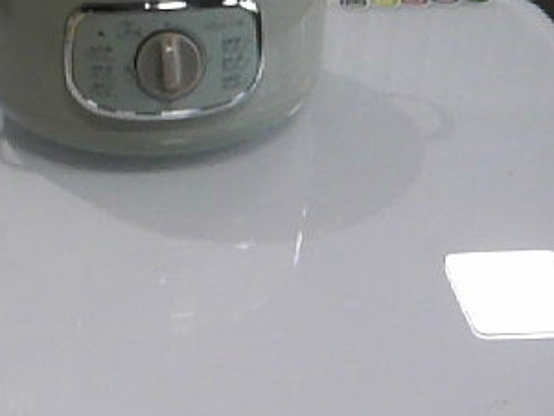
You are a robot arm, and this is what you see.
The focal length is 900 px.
distance camera the surface at column 63, row 240
No need to be exact.
53 centimetres.
distance camera the surface at column 326, row 124
No need to be exact.
67 centimetres.
distance camera the surface at column 323, row 144
No need to be exact.
64 centimetres.
distance camera the surface at column 540, row 402
No need to be exact.
44 centimetres.
distance camera the surface at column 308, row 45
No need to be exact.
60 centimetres.
distance camera the surface at column 173, row 243
No need to be exact.
53 centimetres.
Measure the surface at column 308, row 45 to the surface at column 173, row 243, straight line. No need to be exact.
16 centimetres.
